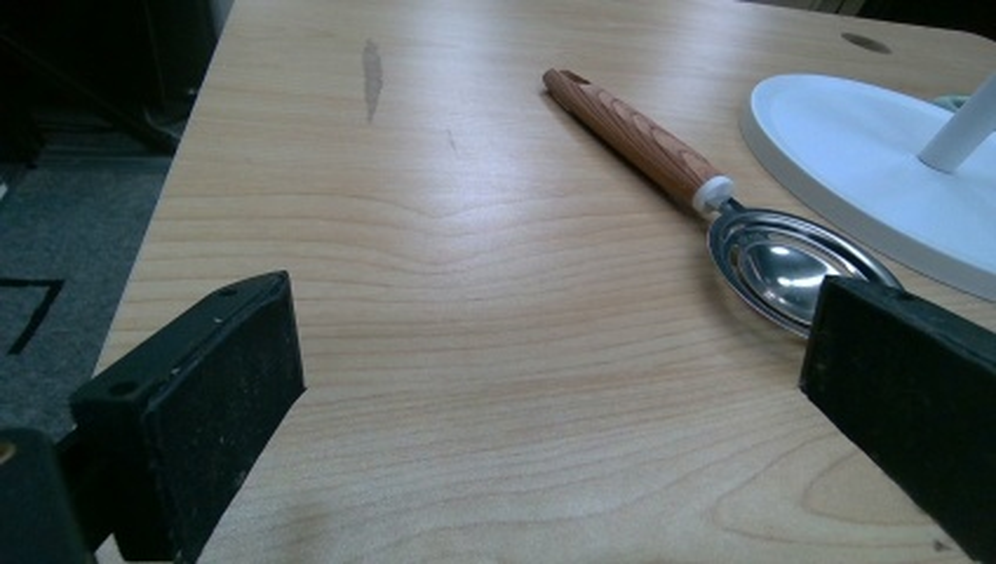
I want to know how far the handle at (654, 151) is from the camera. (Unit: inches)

8.7 in

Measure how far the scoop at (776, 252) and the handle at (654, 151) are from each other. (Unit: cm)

6.6 cm

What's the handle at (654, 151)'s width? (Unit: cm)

1.8 cm

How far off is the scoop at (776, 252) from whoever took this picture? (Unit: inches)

7.4 in

